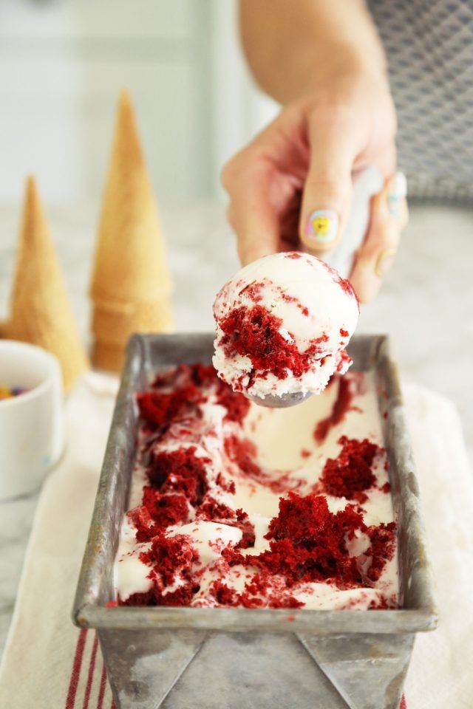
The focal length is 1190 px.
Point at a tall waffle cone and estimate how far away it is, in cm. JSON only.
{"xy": [128, 251], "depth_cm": 59.5}
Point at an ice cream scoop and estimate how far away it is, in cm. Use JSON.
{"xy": [289, 310], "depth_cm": 42.9}
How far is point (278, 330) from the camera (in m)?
0.427
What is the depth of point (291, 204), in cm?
56.6
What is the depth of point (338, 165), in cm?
50.7
